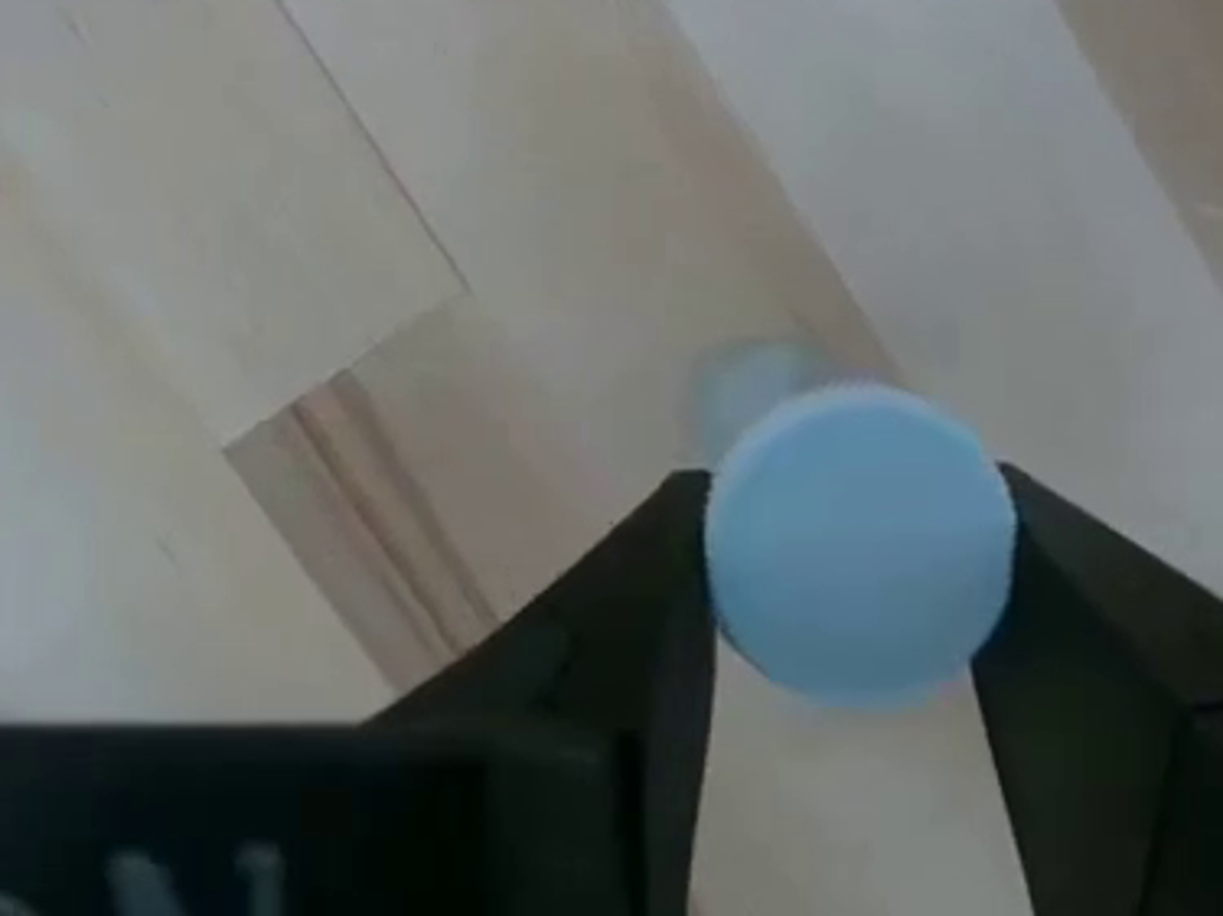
measured depth of the white-capped bottle (metres) ... 0.085
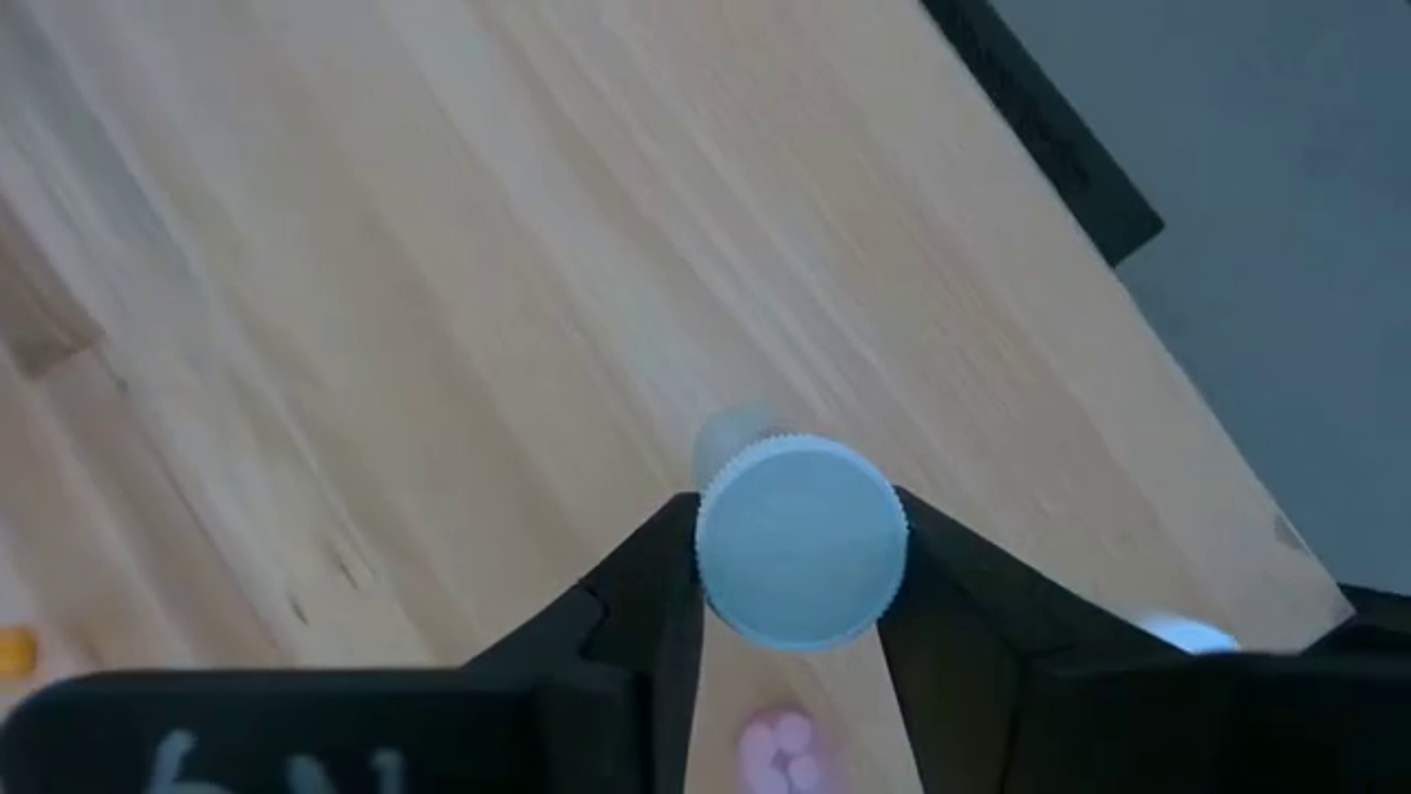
measured depth of the white cap (metres) ... 0.086
